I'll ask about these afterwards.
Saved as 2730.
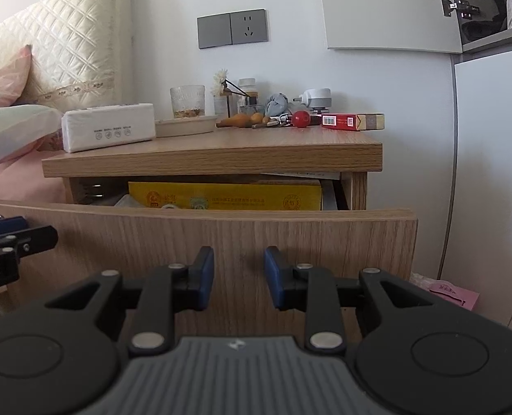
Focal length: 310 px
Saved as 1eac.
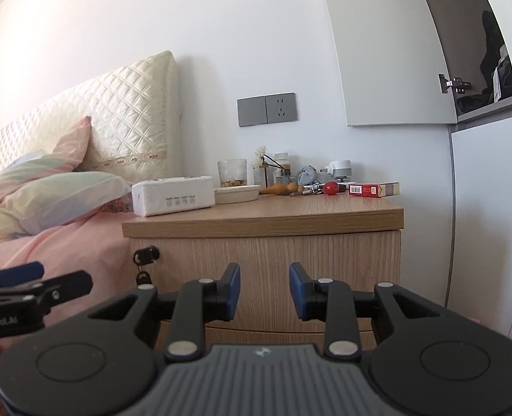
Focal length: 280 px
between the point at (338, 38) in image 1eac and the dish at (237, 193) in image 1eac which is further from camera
The point at (338, 38) in image 1eac
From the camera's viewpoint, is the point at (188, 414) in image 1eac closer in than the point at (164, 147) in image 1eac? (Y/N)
Y
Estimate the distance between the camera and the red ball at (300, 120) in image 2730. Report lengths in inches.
18.9 inches
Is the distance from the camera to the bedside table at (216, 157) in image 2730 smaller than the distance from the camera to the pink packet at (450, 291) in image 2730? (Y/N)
Y
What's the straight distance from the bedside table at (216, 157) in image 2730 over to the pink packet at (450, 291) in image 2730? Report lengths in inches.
21.5 inches
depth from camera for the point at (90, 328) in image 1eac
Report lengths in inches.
2.3 inches
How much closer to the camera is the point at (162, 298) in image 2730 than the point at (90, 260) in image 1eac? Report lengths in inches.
13.0 inches
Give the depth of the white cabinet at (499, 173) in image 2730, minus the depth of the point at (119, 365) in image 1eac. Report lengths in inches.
16.1 inches
